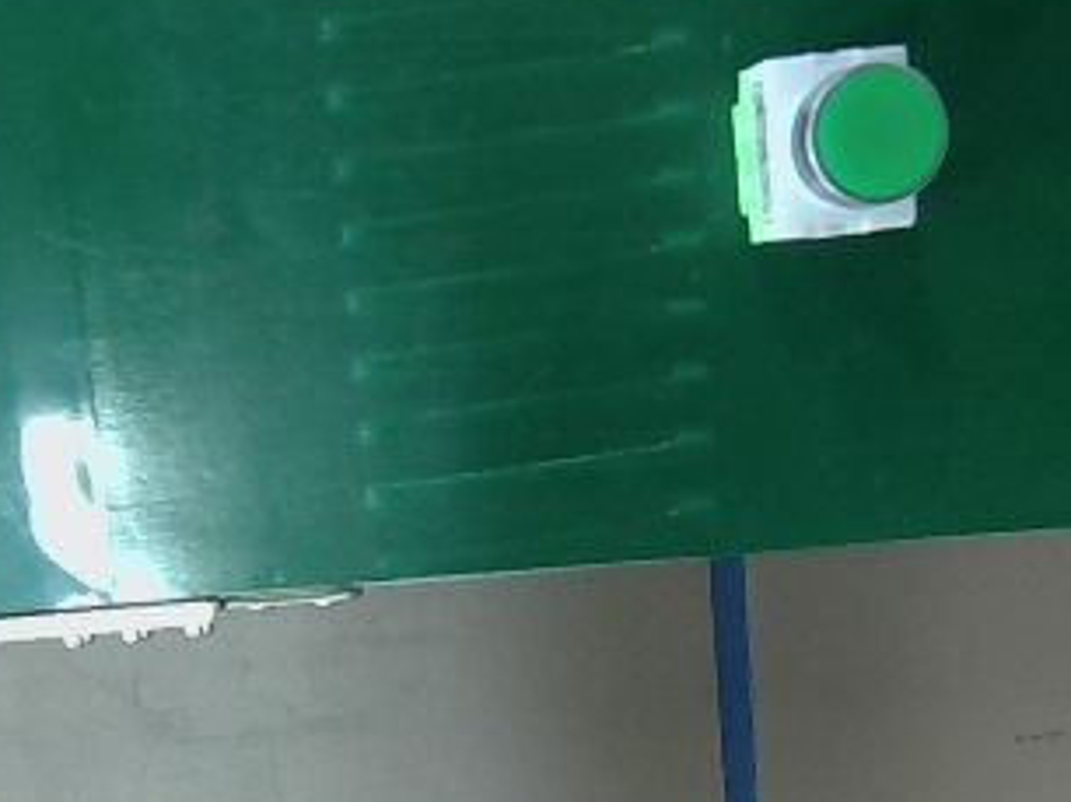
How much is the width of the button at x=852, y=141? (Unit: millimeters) approx. 29 mm
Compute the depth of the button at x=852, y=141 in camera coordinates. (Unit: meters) approx. 0.35 m
